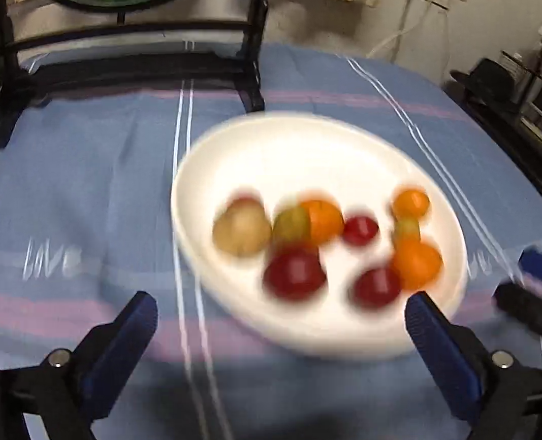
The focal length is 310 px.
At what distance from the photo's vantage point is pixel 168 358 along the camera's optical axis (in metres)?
0.174

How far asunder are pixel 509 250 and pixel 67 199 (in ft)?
1.486

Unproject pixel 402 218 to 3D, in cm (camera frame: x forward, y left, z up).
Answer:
(25.9, -11.6, 0.0)

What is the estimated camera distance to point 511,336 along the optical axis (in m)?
0.209

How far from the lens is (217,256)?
0.212 metres

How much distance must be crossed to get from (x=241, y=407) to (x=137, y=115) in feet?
1.053

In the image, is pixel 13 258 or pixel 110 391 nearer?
pixel 110 391

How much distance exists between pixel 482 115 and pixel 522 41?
636mm

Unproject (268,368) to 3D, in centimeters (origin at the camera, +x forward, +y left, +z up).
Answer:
(18.0, 0.2, -9.3)

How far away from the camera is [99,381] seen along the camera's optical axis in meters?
0.067

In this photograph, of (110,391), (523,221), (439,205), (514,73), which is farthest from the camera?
(514,73)

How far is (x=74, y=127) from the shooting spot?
299mm

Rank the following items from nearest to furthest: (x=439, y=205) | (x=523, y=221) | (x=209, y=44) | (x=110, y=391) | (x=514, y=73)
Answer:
(x=110, y=391), (x=439, y=205), (x=523, y=221), (x=209, y=44), (x=514, y=73)

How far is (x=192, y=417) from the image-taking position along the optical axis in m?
0.150

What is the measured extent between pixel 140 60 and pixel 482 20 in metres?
1.388

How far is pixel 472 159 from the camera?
1.262 feet

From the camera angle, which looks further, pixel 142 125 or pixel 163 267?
pixel 142 125

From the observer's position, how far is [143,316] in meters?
0.102

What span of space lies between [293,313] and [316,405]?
6.4cm

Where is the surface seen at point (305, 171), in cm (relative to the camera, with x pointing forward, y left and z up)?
(30.5, -3.4, 4.8)

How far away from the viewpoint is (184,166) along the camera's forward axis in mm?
238

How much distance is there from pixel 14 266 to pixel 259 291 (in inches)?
7.70

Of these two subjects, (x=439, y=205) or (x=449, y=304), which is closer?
(x=449, y=304)
